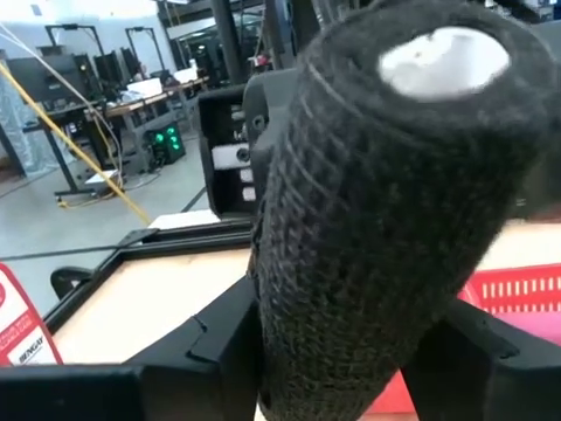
> Give me the depth of the surface at 182,52. Reply in plain English.
Estimated at 5.43 m.
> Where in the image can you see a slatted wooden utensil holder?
I can't answer that: there isn't a slatted wooden utensil holder in the photo.
> Is there a black roll in this image? Reply YES or NO.
YES
